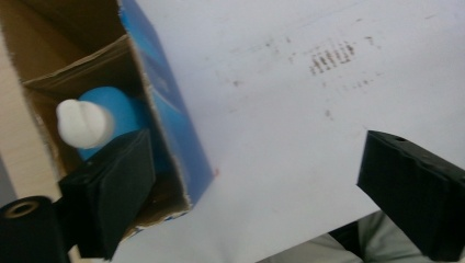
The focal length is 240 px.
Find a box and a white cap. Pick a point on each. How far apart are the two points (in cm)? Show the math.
Box: pixel (76, 54), depth ≈ 29.4 cm
White cap: pixel (86, 123), depth ≈ 15.9 cm
Offset in the image plane ≈ 13.3 cm
Depth offset = 29.4 − 15.9 = 13.5 cm
Total distance = √(offset in the image plane² + depth offset²) = √(13.3² + 13.5²) = 19.0 cm
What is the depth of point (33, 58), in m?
0.216
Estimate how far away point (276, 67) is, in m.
0.357
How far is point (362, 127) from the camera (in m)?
0.354
